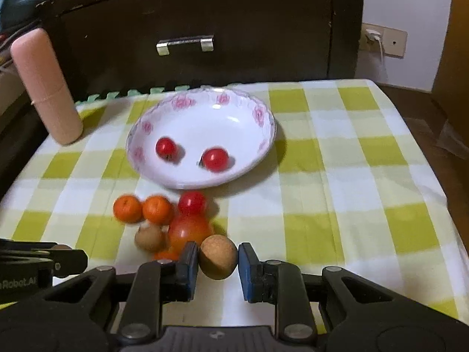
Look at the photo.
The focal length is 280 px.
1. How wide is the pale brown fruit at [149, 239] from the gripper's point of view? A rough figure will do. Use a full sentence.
Edge to edge, the pale brown fruit at [149, 239] spans 3 cm.
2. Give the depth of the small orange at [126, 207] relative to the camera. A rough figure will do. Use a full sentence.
In this image, the depth of the small orange at [126, 207] is roughly 28 cm.
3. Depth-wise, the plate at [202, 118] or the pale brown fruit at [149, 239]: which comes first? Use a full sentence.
In the comparison between the plate at [202, 118] and the pale brown fruit at [149, 239], the closer to the camera is the pale brown fruit.
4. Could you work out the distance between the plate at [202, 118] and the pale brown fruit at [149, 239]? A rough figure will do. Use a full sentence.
The 3D distance between the plate at [202, 118] and the pale brown fruit at [149, 239] comes to 19 cm.
